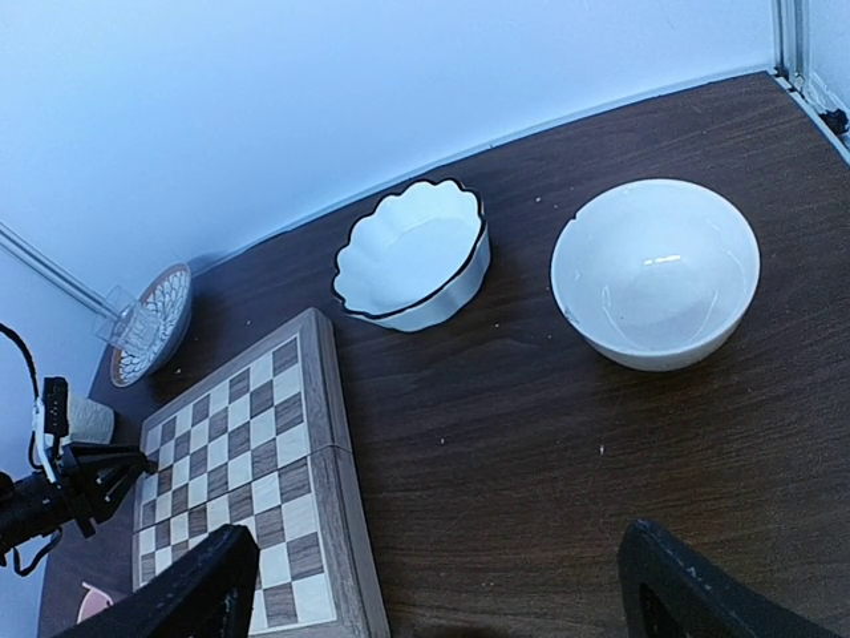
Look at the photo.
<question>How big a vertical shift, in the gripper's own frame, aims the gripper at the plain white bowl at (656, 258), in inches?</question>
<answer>Up: 0.7 inches</answer>
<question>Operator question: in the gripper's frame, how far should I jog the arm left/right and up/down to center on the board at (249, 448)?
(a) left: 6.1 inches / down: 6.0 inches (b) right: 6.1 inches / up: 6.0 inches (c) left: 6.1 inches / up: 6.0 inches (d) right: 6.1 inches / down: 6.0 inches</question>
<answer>a</answer>
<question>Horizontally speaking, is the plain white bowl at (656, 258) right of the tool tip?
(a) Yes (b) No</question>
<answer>a</answer>
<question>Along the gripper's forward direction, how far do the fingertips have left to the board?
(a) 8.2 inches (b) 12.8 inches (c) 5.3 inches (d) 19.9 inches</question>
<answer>a</answer>
